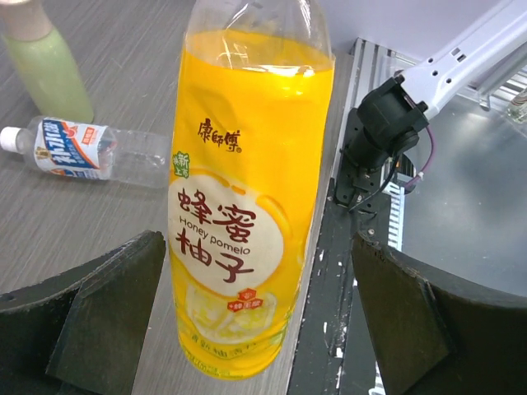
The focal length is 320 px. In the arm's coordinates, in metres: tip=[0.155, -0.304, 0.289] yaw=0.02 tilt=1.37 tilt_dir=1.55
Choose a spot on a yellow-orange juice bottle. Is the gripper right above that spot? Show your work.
Yellow-orange juice bottle: at (257, 70)
Going straight down, the gripper lands at: (257, 238)
Error right in the picture ≈ -0.014 m
Error up in the picture ≈ 0.019 m
Picture right, in the arm's axes = (cos(yaw), sin(yaw)) = (cos(0.02), sin(0.02)) = (1.000, 0.020)
Picture up, in the arm's axes = (-sin(yaw), cos(yaw)) = (-0.020, 1.000)
Move = error right × picture right + error up × picture up = -0.014 × (1.000, 0.020) + 0.019 × (-0.020, 1.000) = (-0.014, 0.019) m
Goal = tip + move = (0.155, -0.304) + (-0.014, 0.019) = (0.141, -0.285) m
Length of the move = √((-0.014)² + 0.019²) = 0.024 m
Lined up (within 0.02 m)? 0.024 ≥ 0.02, so no
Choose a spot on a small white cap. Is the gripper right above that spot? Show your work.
Small white cap: at (8, 135)
Going straight down, the gripper lands at: (257, 238)
Error right in the picture ≈ -0.261 m
Error up in the picture ≈ 0.193 m
Picture right, in the arm's axes = (cos(yaw), sin(yaw)) = (cos(0.02), sin(0.02)) = (1.000, 0.020)
Picture up, in the arm's axes = (-sin(yaw), cos(yaw)) = (-0.020, 1.000)
Move = error right × picture right + error up × picture up = -0.261 × (1.000, 0.020) + 0.193 × (-0.020, 1.000) = (-0.265, 0.188) m
Goal = tip + move = (0.155, -0.304) + (-0.265, 0.188) = (-0.110, -0.116) m
Length of the move = √((-0.265)² + 0.188²) = 0.325 m
Lined up (within 0.02 m)? 0.325 ≥ 0.02, so no
